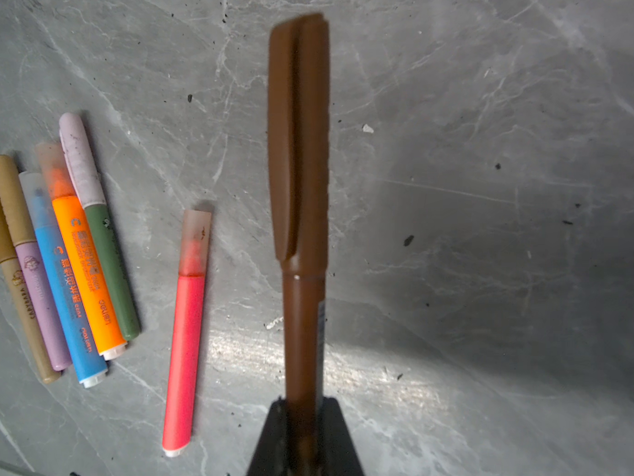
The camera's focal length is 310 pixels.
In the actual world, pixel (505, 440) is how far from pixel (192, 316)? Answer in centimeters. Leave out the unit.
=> 17.4
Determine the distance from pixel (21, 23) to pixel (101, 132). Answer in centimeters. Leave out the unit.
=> 9.9
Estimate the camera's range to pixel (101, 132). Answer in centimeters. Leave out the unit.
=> 19.3
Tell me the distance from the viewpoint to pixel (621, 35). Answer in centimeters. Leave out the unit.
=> 15.4
